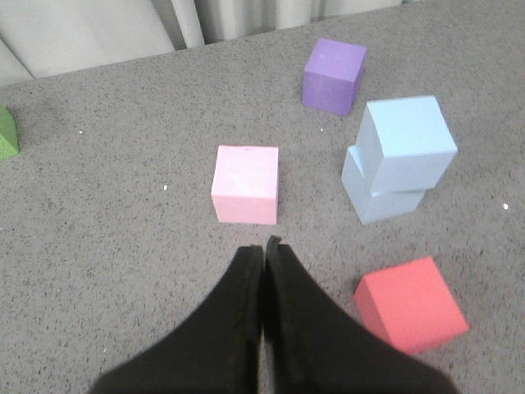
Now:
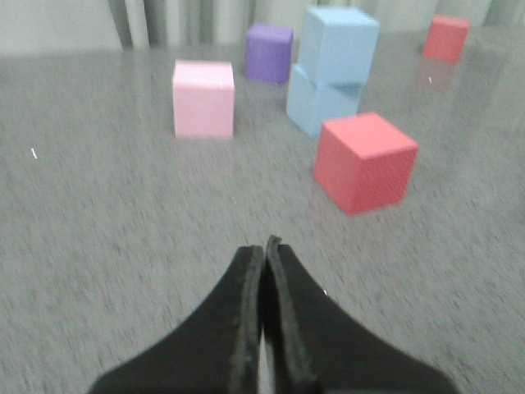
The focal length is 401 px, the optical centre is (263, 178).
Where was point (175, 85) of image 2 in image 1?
[215, 194]
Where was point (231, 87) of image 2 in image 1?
[272, 196]
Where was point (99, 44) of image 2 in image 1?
[150, 51]
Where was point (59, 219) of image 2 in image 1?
[113, 351]
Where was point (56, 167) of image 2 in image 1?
[110, 270]
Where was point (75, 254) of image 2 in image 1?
out of view
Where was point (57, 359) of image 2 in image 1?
out of view
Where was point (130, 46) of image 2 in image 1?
[182, 45]
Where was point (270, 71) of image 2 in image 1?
[332, 105]
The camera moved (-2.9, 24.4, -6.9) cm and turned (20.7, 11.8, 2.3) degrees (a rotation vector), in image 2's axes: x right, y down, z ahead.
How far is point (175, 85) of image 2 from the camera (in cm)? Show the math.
Match in image 1: (215, 194)
Lens distortion: small
Without the rotation = (215, 194) rotated by (-20.7, -11.8, -2.3) degrees = (123, 358)
Shift in y = 358 - 85 = 273 px
Pixels from centre = 358 - 178 = 180 px
Depth = (focal length * move down - pixels from centre * move ahead) / shift = (401 * 24.4 - 180 * (-6.9)) / 273 = (9784.4 - (-1242)) / 273 = 11026.4 / 273 = 40.4 cm
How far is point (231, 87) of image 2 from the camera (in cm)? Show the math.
Match in image 1: (272, 196)
Lens distortion: small
Without the rotation = (272, 196) rotated by (-20.7, -11.8, -2.3) degrees = (189, 354)
Shift in y = 354 - 87 = 267 px
Pixels from centre = 354 - 178 = 176 px
Depth = (focal length * move down - pixels from centre * move ahead) / shift = (401 * 24.4 - 176 * (-6.9)) / 267 = (9784.4 - (-1214.4)) / 267 = 10998.8 / 267 = 41.2 cm
